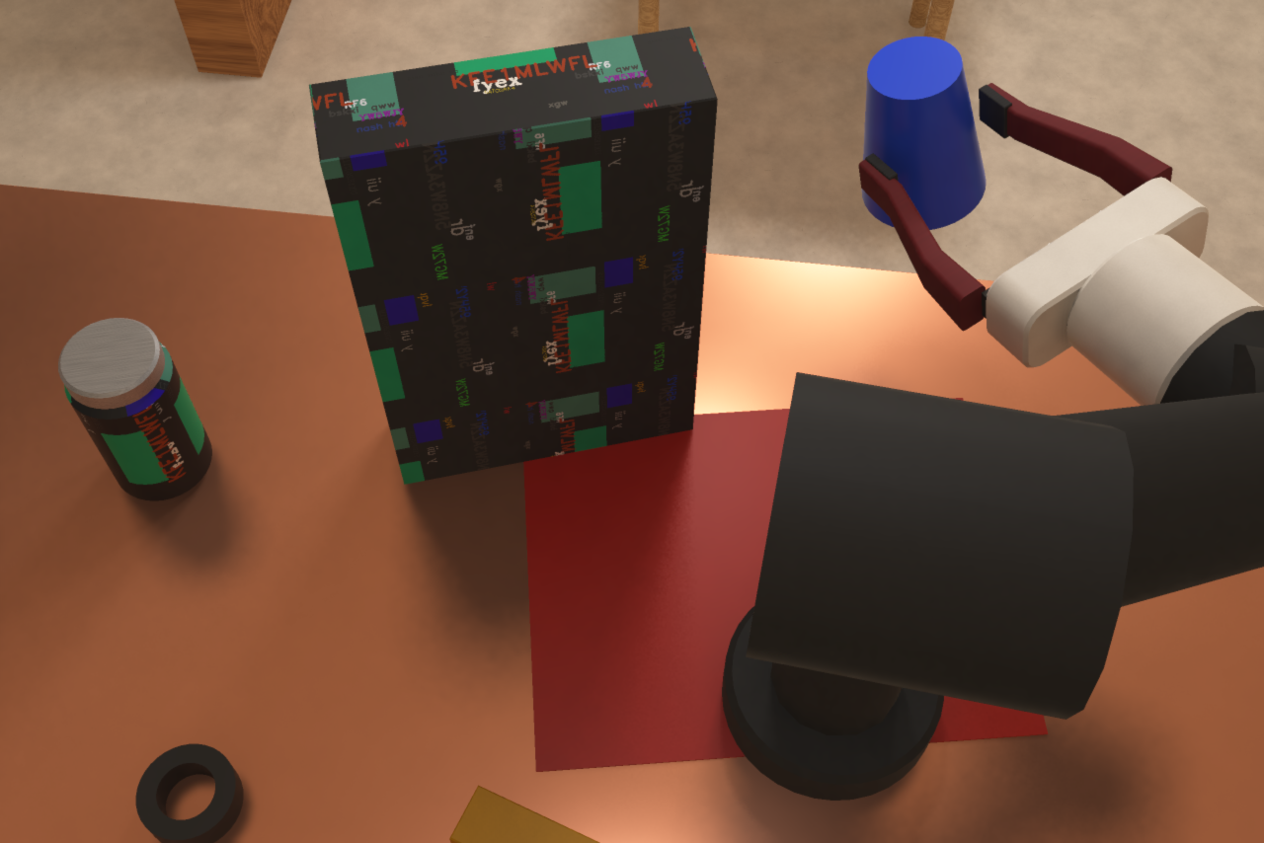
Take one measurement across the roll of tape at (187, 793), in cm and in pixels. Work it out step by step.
Physical span ~ 5.8 cm
Opposite edges: (136, 793), (243, 793)
Apparent span = 243 - 136 = 107 px
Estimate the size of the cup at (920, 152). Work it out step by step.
Physical span ~ 11.2 cm
Opposite edges: (898, 40), (936, 228)
Apparent span = sqrt((936 - 898)**2 + (228 - 40)**2) = 192 px
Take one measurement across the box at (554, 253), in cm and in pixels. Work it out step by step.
Physical span ~ 19.1 cm
Opposite edges: (351, 285), (707, 230)
Apparent span = sqrt((707 - 351)**2 + (285 - 230)**2) = 360 px
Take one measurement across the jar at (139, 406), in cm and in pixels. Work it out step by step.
Physical span ~ 6.0 cm
Opposite edges: (91, 436), (181, 381)
Apparent span = sqrt((181 - 91)**2 + (436 - 381)**2) = 105 px
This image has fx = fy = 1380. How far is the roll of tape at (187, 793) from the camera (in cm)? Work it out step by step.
Distance = focal length * physical span / apparent span = 1380 * 5.8 / 107 = 74.8 cm
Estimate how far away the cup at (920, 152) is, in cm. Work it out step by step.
Distance = focal length * physical span / apparent span = 1380 * 11.2 / 192 = 80.5 cm
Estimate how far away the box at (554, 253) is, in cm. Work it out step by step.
Distance = focal length * physical span / apparent span = 1380 * 19.1 / 360 = 73.2 cm
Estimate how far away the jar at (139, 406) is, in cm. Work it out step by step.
Distance = focal length * physical span / apparent span = 1380 * 6.0 / 105 = 78.9 cm
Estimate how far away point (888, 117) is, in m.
0.780
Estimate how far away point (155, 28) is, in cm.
224.0
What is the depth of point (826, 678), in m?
0.702
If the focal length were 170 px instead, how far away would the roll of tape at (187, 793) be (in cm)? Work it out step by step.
Distance = focal length * physical span / apparent span = 170 * 5.8 / 107 = 9.2 cm
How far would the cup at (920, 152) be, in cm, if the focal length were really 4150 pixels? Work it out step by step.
Distance = focal length * physical span / apparent span = 4150 * 11.2 / 192 = 242.1 cm
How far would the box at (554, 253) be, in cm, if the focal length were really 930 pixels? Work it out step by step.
Distance = focal length * physical span / apparent span = 930 * 19.1 / 360 = 49.3 cm
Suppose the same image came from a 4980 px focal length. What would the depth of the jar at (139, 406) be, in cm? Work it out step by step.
Distance = focal length * physical span / apparent span = 4980 * 6.0 / 105 = 284.6 cm
